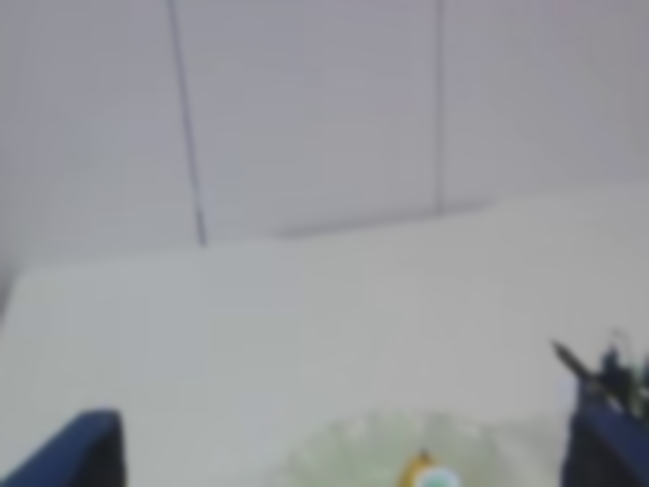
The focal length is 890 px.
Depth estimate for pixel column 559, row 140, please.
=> 1.48 metres
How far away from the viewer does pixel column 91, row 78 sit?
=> 1.29 metres
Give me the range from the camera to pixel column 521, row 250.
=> 1.33 metres
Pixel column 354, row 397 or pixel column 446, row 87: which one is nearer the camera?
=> pixel column 354, row 397
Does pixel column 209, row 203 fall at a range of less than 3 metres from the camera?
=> yes
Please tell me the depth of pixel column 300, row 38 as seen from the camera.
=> 1.32 metres
